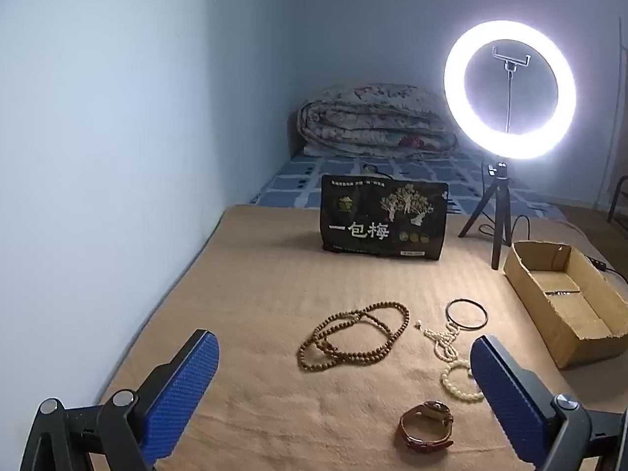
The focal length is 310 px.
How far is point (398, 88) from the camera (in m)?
1.156
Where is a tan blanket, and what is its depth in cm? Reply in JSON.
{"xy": [274, 437], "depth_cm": 27.4}
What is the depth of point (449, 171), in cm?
114.5
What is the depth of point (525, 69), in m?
0.402
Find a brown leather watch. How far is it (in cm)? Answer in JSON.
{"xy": [434, 410], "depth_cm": 28.5}
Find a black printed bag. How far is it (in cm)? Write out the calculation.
Location: (376, 216)
Opposite edges: (320, 211), (445, 222)
Span in pixels = sqrt((445 - 320)^2 + (222 - 211)^2) = 125 px
Physical span ≈ 23.2 cm
Depth = focal length * physical span / span in pixels = 310 * 23.2 / 125 = 57.5 cm
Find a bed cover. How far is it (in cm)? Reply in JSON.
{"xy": [293, 186], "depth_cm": 96.8}
